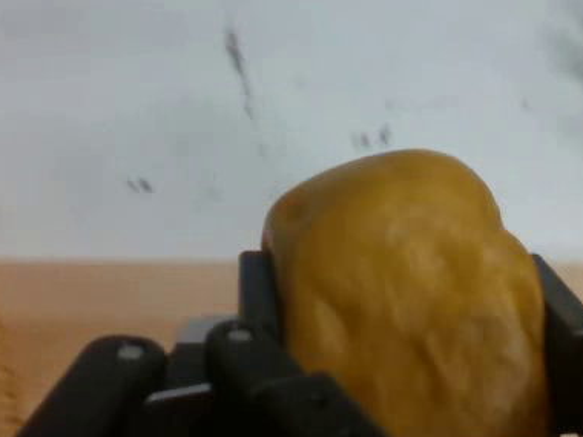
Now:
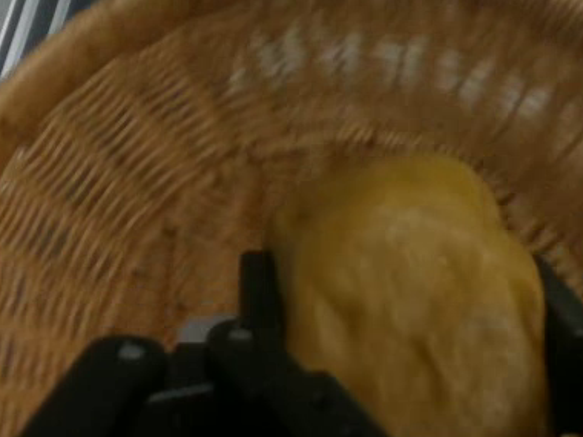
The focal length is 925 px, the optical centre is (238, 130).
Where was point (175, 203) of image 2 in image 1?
out of view
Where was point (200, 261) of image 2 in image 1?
out of view
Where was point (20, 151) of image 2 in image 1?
out of view
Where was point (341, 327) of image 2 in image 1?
moved
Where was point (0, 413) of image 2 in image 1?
out of view
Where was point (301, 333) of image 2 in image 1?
moved
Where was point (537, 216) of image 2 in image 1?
out of view
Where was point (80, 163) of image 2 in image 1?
out of view
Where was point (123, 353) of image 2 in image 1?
on the gripper
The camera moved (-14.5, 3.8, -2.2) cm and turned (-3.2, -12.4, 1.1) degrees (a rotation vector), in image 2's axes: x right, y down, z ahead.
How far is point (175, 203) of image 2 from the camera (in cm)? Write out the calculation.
Same point in image 1: out of view, so can't triangulate
Depth ≈ 33.8 cm
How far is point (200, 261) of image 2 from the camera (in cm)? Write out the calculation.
Same point in image 1: out of view, so can't triangulate
Depth ≈ 33.2 cm
